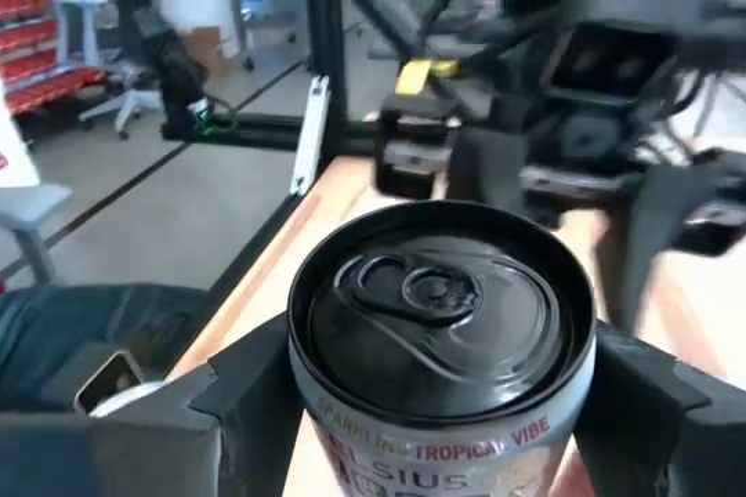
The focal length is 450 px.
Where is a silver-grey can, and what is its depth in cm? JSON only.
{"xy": [441, 344], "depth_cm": 7.7}
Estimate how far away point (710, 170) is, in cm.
19.3
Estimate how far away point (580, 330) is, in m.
0.08
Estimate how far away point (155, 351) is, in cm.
32.1
